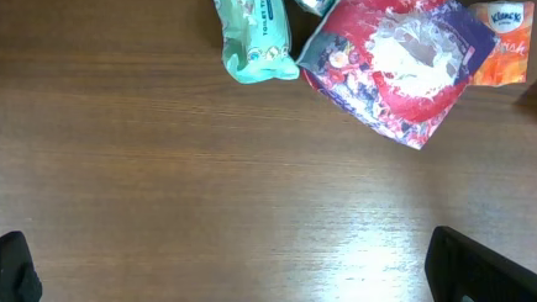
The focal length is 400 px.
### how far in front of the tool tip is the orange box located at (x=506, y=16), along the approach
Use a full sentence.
Along the tool axis, the orange box sits beyond the tool tip by 29.7 centimetres.

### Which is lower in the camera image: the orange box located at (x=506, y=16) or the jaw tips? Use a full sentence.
The jaw tips are lower in the camera image.

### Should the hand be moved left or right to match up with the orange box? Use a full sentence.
Relative to the end effector, the orange box falls on the right.

